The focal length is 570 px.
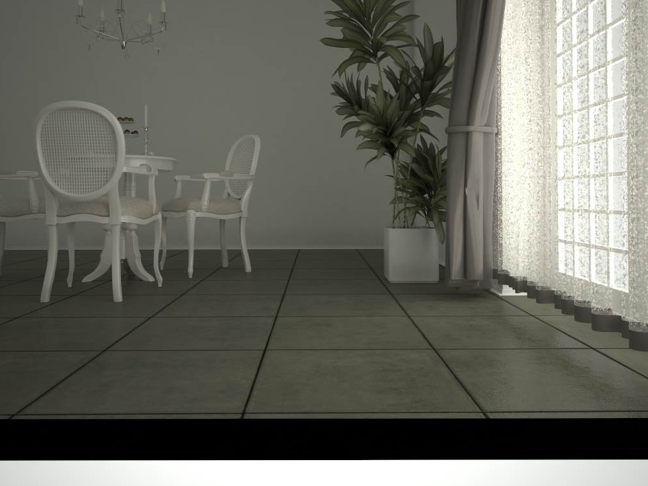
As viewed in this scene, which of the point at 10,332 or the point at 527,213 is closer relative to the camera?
the point at 10,332

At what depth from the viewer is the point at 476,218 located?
10.1 ft

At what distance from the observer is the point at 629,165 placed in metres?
1.72

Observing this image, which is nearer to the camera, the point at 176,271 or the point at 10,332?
the point at 10,332

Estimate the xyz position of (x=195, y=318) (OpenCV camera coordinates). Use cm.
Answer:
(-59, 35, 267)

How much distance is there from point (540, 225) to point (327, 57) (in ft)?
13.9

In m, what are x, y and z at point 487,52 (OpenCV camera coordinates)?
(0.81, -0.94, 2.76)

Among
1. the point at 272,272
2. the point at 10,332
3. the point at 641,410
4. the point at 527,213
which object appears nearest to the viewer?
the point at 641,410

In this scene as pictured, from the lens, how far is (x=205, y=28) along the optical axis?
608cm

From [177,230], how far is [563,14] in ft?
16.0

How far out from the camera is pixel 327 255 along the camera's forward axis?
5585 millimetres

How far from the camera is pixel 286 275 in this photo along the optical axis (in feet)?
13.6

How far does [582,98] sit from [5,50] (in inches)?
244

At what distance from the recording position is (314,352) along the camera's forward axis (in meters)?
2.09

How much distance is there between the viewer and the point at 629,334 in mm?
1766

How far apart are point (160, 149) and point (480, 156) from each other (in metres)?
4.11

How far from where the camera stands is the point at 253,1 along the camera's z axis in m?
6.07

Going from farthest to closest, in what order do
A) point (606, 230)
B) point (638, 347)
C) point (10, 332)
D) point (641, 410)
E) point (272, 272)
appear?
point (272, 272)
point (10, 332)
point (606, 230)
point (638, 347)
point (641, 410)

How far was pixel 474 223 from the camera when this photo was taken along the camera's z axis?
307 centimetres

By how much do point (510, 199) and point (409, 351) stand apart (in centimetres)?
120

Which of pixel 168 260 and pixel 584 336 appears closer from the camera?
pixel 584 336

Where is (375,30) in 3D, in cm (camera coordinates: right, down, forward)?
(34, -141, 368)

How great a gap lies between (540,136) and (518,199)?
0.47 m
